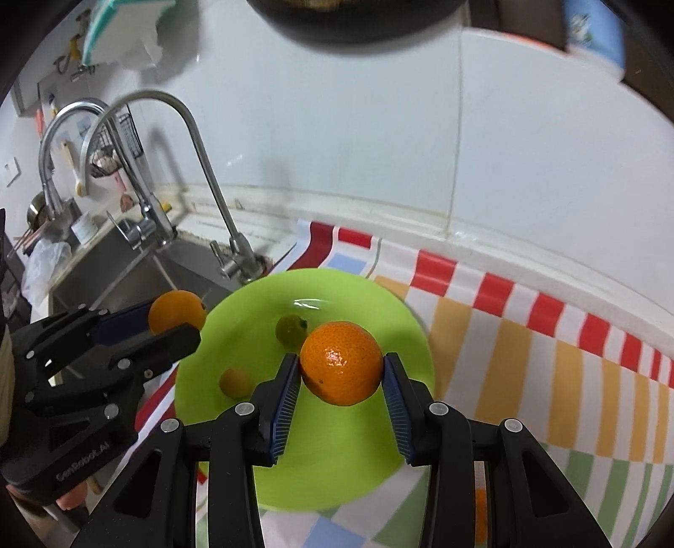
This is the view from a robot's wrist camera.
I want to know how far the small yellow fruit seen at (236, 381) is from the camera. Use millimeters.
Approx. 184 mm
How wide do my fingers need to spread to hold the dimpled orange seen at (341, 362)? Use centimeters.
Approx. 3.5 cm
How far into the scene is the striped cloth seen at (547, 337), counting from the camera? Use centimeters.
Approx. 19.6 cm
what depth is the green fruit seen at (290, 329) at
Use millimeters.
Approx. 211 mm
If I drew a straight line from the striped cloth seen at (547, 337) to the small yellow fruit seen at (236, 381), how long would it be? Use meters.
Approx. 0.291 m
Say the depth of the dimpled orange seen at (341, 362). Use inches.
Approx. 4.1 in
